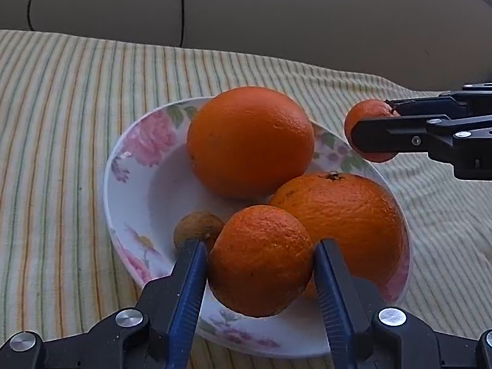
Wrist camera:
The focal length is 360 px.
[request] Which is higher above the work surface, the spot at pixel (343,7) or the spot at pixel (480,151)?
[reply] spot at pixel (480,151)
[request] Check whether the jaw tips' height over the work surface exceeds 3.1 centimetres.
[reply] yes
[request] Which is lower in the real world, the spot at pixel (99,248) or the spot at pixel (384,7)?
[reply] spot at pixel (99,248)
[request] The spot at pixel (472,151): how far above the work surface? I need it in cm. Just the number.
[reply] 11.4
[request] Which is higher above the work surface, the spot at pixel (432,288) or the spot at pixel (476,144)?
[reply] spot at pixel (476,144)
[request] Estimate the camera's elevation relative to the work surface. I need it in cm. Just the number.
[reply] 16.5
